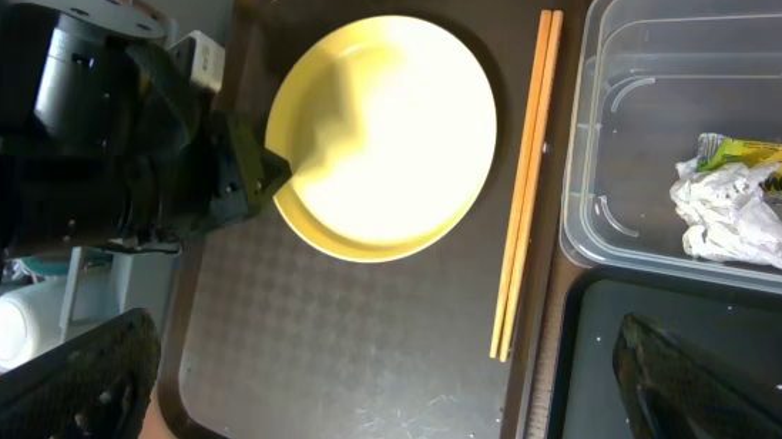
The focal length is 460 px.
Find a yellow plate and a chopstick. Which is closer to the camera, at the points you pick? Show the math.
Yellow plate: pixel (382, 120), depth: about 35.9 cm
Chopstick: pixel (544, 63), depth: about 31.6 cm
Depths: 31.6 < 35.9
Closer to the camera: chopstick
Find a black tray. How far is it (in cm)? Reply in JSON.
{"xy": [329, 348], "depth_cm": 34.7}
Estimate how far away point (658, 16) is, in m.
0.260
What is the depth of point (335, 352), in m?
0.344
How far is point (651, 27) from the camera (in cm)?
26.8
